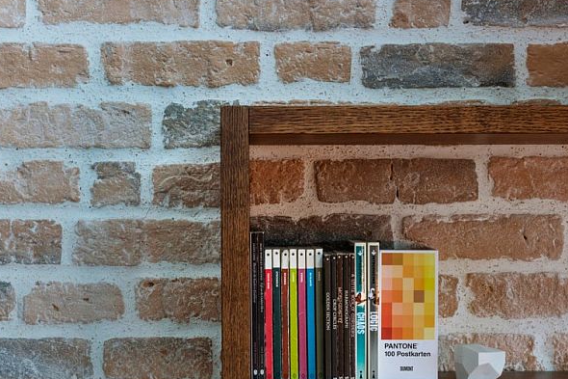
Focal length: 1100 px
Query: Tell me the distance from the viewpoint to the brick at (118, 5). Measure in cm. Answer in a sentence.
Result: The z-distance from the camera to the brick at (118, 5) is 146 cm.
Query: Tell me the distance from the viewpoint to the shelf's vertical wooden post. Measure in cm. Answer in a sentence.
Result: The z-distance from the camera to the shelf's vertical wooden post is 127 cm.
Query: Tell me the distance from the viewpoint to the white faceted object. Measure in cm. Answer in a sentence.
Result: The z-distance from the camera to the white faceted object is 139 cm.
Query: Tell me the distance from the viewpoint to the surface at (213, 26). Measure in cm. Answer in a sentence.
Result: The z-distance from the camera to the surface at (213, 26) is 147 cm.
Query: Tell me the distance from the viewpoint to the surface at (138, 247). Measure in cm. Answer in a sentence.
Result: The z-distance from the camera to the surface at (138, 247) is 147 cm.
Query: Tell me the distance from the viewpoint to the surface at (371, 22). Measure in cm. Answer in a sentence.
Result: The z-distance from the camera to the surface at (371, 22) is 146 cm.
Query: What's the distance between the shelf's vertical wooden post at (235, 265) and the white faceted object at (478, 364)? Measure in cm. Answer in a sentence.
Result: The estimated distance from the white faceted object at (478, 364) to the shelf's vertical wooden post at (235, 265) is 35 cm.
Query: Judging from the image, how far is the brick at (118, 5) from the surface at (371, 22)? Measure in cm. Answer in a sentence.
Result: Measured in 3D, the distance from the brick at (118, 5) to the surface at (371, 22) is 34 cm.
